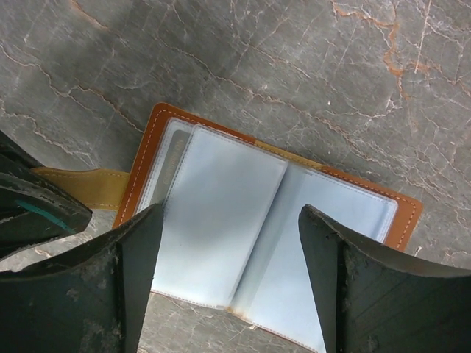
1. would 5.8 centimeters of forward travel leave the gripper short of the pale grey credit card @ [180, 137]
no
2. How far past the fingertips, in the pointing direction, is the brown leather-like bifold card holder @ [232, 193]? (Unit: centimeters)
1.3 centimeters
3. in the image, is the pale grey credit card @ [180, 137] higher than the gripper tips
yes
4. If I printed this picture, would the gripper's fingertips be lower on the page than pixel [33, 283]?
no
